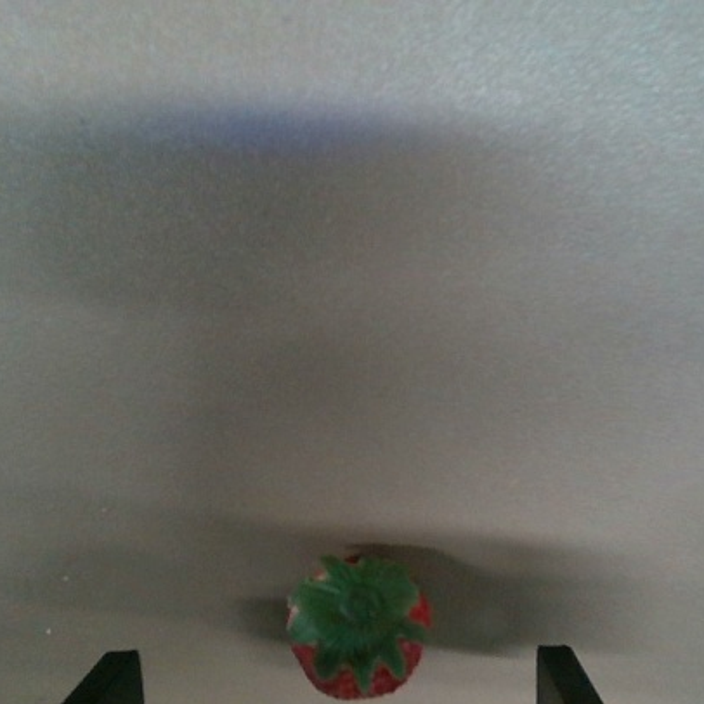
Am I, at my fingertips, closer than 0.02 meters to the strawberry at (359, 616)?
No

